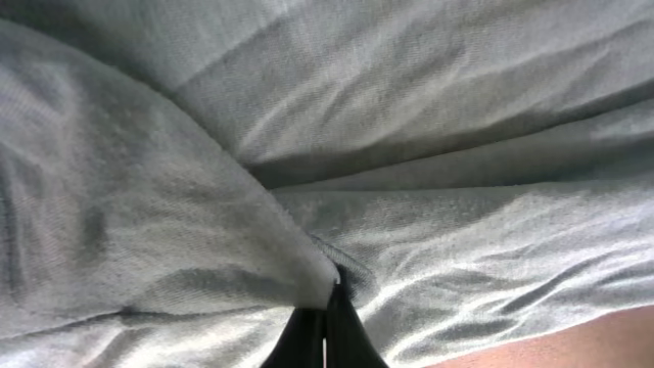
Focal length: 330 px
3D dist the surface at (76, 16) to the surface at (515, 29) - 10.5 centimetres
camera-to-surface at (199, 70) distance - 8.0 centimetres
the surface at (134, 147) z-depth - 8.1 centimetres
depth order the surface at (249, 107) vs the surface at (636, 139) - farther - the surface at (636, 139)
